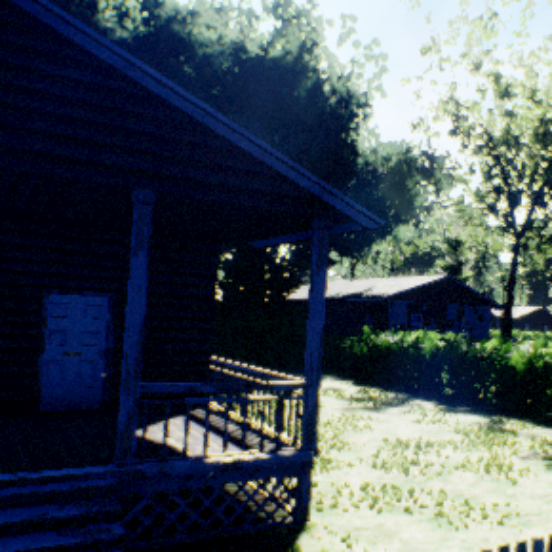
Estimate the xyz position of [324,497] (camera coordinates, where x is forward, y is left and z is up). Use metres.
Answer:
(10.15, -0.86, -3.74)

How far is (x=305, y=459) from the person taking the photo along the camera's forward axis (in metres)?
8.73

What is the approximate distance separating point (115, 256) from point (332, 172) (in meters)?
30.7

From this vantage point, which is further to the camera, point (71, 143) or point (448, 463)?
point (448, 463)

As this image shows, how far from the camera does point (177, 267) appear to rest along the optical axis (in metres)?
13.4

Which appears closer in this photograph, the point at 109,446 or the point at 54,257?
the point at 109,446

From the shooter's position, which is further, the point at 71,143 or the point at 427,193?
the point at 427,193

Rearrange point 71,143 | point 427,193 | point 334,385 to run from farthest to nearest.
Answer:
point 427,193
point 334,385
point 71,143

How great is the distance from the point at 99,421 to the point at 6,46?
20.9ft

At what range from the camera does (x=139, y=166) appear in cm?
812

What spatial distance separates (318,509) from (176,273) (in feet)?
19.6

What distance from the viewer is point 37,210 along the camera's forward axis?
10.9m

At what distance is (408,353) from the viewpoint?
26140 millimetres

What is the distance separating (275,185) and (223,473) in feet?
13.2

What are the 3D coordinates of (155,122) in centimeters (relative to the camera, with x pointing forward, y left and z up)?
(821, 141, 190)

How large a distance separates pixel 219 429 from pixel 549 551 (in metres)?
6.96

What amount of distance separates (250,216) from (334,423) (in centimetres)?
947

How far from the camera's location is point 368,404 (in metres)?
21.1

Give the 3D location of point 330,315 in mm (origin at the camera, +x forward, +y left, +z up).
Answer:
(52302, -4955, -3450)

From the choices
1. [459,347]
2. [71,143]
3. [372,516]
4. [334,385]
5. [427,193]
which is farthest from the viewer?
[427,193]

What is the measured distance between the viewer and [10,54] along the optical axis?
25.1ft

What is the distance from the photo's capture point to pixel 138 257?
8.07m

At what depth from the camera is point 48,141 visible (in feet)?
25.4
